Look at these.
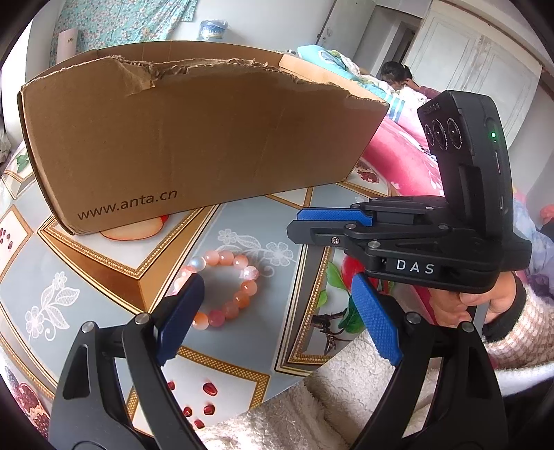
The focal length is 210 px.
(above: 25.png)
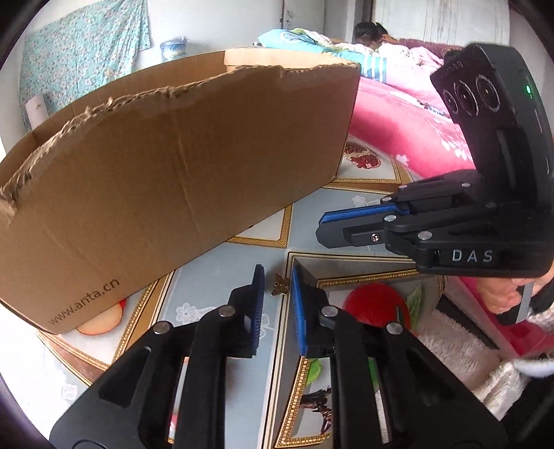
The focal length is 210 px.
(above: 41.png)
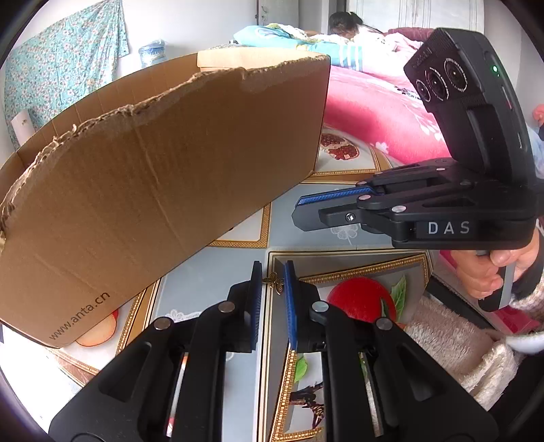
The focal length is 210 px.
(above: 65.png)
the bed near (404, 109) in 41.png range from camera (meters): 0.295
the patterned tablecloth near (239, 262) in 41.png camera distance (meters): 0.138
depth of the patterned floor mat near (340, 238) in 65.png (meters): 0.150
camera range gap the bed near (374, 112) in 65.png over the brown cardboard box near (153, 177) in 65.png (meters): 0.194
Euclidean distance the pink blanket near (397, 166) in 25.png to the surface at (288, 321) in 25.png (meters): 0.364
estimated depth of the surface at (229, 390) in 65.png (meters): 0.083
